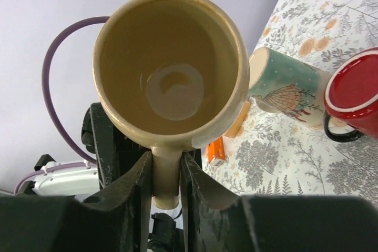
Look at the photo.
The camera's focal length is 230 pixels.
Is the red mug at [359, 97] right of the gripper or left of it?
right
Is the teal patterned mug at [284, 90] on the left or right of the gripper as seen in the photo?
right
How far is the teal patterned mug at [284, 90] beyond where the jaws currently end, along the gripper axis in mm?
177 mm
